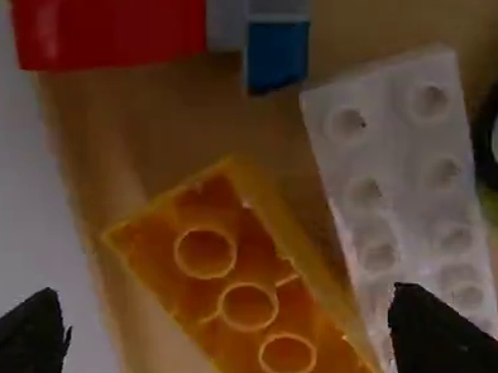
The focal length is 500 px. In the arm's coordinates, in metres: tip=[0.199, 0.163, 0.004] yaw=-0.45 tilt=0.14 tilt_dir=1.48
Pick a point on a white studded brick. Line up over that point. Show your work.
White studded brick: at (406, 175)
Where the gripper would land: (232, 277)
Gap right in the image ≈ 0.038 m
Gap up in the image ≈ 0.020 m
Image right, in the arm's axes = (cos(yaw), sin(yaw)) = (cos(-0.45), sin(-0.45)) = (0.900, -0.435)
Image up, in the arm's axes = (-sin(yaw), cos(yaw)) = (0.435, 0.900)
Move = gap right * image right + gap up * image up = 0.038 * (0.900, -0.435) + 0.020 * (0.435, 0.900) = (0.043, 0.001) m
Target = tip + move = (0.199, 0.163) + (0.043, 0.001) = (0.242, 0.164) m
Length of the move = sqrt(0.043^2 + 0.001^2) = 0.043 m
Lined up before the move (within 0.02 m)? 0.043 >= 0.02, so no
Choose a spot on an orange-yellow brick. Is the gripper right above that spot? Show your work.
Orange-yellow brick: at (229, 299)
Where the gripper would land: (232, 277)
Gap right in the image ≈ -0.001 m
Gap up in the image ≈ -0.007 m
Image right, in the arm's axes = (cos(yaw), sin(yaw)) = (cos(-0.45), sin(-0.45)) = (0.900, -0.435)
Image up, in the arm's axes = (-sin(yaw), cos(yaw)) = (0.435, 0.900)
Move = gap right * image right + gap up * image up = -0.001 * (0.900, -0.435) + (-0.007) * (0.435, 0.900) = (-0.004, -0.006) m
Target = tip + move = (0.199, 0.163) + (-0.004, -0.006) = (0.195, 0.157) m
Length of the move = sqrt((-0.004)^2 + (-0.006)^2) = 0.007 m
Lined up (within 0.02 m)? 0.007 < 0.02, so yes
